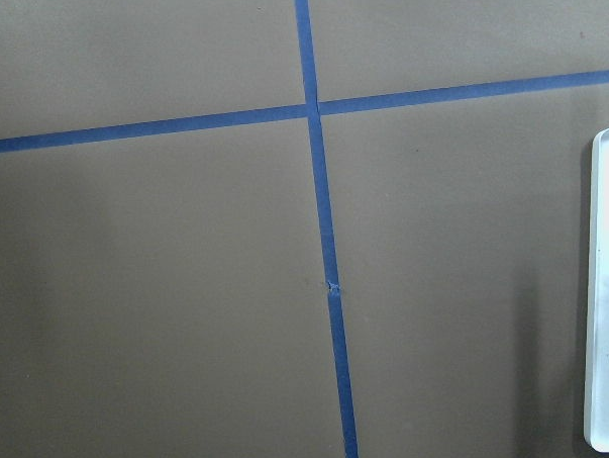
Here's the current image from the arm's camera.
Q: What's the distance to point column 483, row 153 from the camera position in centimetres?
A: I'd say 35.0 centimetres.
Q: In the actual world, point column 190, row 159 is how far from point column 336, row 431 in centimetres?
A: ~23.2 centimetres
Q: Tell me how far into the scene point column 55, row 129 sits, measured from the camera. Report lengths in centimetres.
A: 34.9 centimetres or so.
Q: Tell me how far it is between point column 55, row 129 and point column 483, row 153. Report lengths in centimetres.
A: approx 31.8 centimetres
Q: Can you tell how far point column 336, row 431 is from the camera in centimetres?
A: Depth: 35.4 centimetres.
Q: What is the distance between point column 454, row 281 and point column 421, row 357, measured point to point in centimetres?
A: roughly 6.2 centimetres
